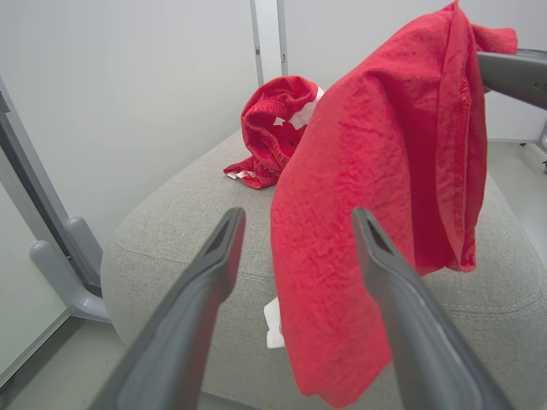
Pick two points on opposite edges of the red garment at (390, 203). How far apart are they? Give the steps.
Real size ≈ 13.7 cm
Edge pixels: (278, 182), (476, 220)
Size in the image = √((476 - 278)² + (220 - 182)²) = 202 px
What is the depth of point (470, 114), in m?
0.158
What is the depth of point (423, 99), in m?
0.160
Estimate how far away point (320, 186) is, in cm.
17.3
